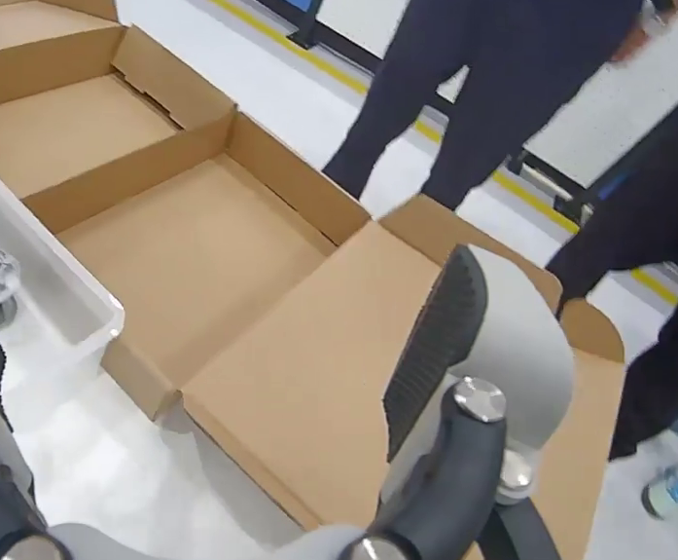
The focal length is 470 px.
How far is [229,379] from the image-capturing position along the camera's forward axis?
33.7 centimetres

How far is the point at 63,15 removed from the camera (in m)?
0.589

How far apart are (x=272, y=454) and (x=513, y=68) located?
0.754 m

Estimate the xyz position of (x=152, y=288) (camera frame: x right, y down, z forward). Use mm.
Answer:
(-181, 14, 434)

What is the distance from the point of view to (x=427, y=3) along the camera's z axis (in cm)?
82.9

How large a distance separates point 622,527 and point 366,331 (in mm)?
1476

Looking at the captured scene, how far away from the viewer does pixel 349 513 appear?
12.46 inches

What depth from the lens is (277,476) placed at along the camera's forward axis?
30.7cm

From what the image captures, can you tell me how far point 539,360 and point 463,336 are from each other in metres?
0.013

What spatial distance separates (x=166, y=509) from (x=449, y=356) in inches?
12.53

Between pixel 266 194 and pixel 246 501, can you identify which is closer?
pixel 246 501

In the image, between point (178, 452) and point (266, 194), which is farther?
point (266, 194)

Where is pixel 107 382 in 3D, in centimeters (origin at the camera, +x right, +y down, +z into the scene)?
(-18.8, 8.9, 36.3)

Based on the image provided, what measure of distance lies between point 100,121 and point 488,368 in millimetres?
592

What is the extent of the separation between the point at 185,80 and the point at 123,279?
11.40 inches

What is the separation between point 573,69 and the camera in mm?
801

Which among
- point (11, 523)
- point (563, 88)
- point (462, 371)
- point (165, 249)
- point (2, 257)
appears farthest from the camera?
point (563, 88)

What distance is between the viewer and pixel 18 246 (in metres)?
0.328

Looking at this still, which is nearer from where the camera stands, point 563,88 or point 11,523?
point 11,523

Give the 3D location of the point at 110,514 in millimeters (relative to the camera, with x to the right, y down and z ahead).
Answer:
(-157, 165, 313)

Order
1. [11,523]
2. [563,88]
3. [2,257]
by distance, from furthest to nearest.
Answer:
[563,88], [2,257], [11,523]

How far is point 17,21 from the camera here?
1.789ft

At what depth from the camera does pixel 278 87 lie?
176.6 cm
